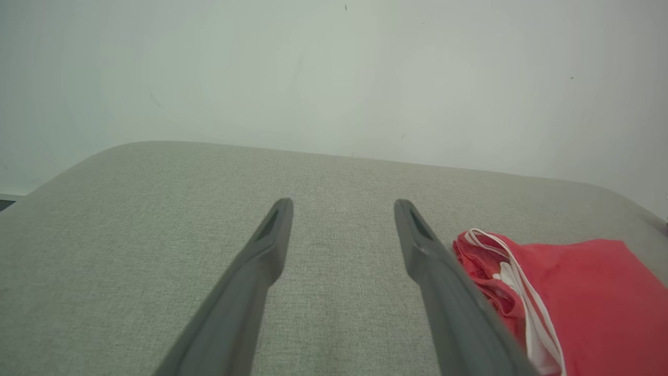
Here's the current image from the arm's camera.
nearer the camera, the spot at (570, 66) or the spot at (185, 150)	the spot at (185, 150)
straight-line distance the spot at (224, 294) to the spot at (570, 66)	33 in
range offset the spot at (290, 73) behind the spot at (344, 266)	12 in
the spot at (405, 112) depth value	24 in
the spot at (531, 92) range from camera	23 in
